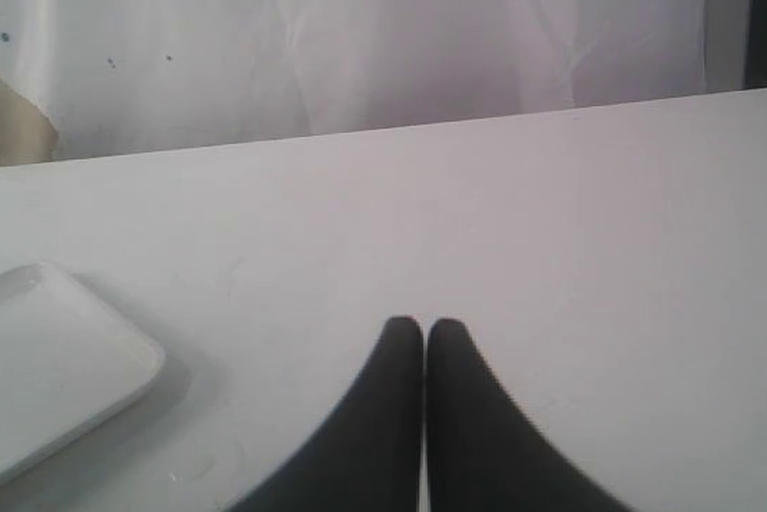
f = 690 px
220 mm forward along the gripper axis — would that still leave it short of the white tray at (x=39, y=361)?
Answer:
Yes.
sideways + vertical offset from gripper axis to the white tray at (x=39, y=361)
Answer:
Left by 246 mm and down by 185 mm.
